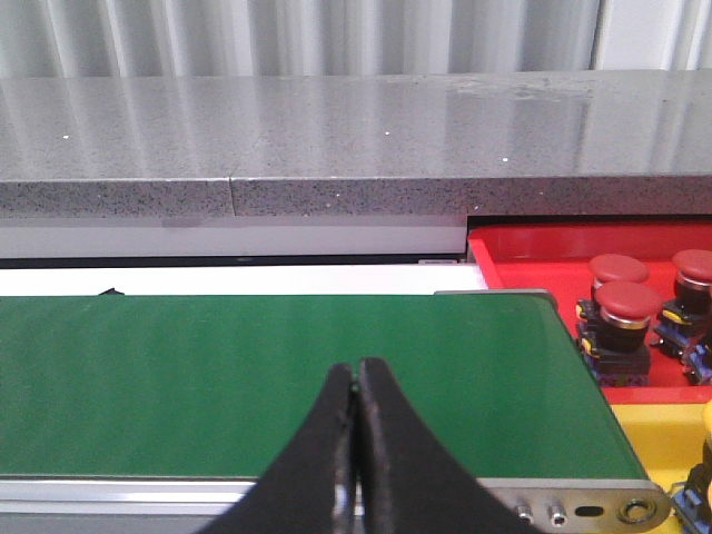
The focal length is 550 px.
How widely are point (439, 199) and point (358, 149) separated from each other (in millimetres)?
121

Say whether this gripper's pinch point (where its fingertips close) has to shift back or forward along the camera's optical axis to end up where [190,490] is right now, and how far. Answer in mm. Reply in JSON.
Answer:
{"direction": "forward", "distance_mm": 117}

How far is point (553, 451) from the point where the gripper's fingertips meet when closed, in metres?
0.162

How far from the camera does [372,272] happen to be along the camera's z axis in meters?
0.536

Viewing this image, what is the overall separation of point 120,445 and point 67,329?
0.373 ft

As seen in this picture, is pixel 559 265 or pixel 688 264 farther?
pixel 559 265

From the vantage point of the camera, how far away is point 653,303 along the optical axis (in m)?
0.335

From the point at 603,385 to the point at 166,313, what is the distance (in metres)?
0.283

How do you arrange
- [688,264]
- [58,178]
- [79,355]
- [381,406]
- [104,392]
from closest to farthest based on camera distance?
[381,406] → [104,392] → [79,355] → [688,264] → [58,178]

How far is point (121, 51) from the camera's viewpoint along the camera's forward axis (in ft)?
3.094

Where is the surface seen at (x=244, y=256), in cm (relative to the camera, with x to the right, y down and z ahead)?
(-11.0, 0.2, 55.8)

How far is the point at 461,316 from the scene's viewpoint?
0.337 m

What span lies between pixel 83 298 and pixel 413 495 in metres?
0.350

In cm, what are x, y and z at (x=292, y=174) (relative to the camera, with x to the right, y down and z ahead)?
(-5.7, -7.5, 51.2)

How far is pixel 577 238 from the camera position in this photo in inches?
20.63

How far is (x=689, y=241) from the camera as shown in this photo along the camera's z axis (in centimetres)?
52.3

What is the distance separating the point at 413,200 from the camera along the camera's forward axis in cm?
50.6

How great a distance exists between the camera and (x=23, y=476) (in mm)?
237

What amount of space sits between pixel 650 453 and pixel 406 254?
0.289 m

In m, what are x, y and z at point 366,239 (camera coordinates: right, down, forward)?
(0.014, -0.014, 0.545)

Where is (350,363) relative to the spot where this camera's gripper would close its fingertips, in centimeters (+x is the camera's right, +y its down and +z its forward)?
(-0.4, 2.8, 18.3)

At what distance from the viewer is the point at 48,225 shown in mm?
537

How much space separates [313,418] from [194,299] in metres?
0.290

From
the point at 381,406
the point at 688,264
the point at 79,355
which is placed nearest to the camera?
the point at 381,406

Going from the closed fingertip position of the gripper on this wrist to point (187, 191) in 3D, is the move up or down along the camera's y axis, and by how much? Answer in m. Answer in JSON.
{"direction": "up", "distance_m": 0.089}
